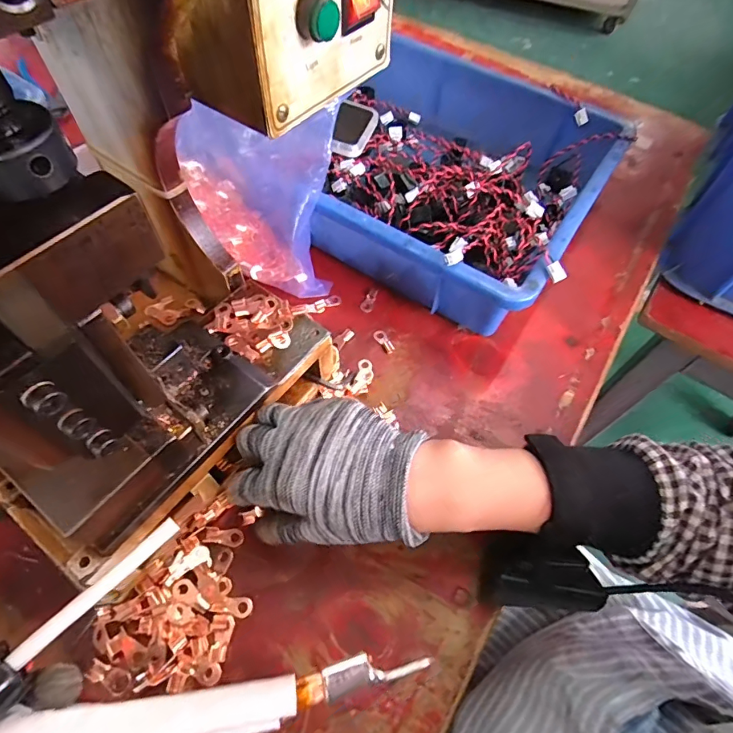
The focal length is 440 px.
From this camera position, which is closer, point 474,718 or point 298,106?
point 298,106

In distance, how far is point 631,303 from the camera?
422 millimetres

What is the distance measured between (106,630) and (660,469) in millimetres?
344

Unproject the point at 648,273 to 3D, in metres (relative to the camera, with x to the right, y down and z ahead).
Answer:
(0.280, -0.092, 0.438)

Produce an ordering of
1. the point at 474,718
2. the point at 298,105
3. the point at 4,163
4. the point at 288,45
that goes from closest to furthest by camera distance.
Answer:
the point at 4,163, the point at 288,45, the point at 298,105, the point at 474,718

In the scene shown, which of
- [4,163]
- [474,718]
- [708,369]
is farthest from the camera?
[708,369]

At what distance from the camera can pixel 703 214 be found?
0.486 metres

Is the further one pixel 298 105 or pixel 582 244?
pixel 582 244

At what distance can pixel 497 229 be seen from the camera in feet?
1.236

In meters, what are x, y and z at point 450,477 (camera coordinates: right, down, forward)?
(0.049, 0.064, 0.256)

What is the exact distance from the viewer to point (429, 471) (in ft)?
0.838

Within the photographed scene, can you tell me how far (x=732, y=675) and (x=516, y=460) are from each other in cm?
32.1

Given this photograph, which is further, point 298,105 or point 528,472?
point 528,472

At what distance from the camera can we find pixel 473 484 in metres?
0.256

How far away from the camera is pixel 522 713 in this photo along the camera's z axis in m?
0.331

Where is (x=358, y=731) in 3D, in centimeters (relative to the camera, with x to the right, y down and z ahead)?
(-0.4, 20.8, 25.2)

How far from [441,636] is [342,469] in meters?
0.129

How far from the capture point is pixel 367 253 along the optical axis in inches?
15.54

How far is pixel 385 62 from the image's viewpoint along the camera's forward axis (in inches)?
10.04

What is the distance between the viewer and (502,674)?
361 mm

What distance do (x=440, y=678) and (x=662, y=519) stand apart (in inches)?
6.22

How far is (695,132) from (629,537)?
613 millimetres

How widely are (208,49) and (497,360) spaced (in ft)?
0.972
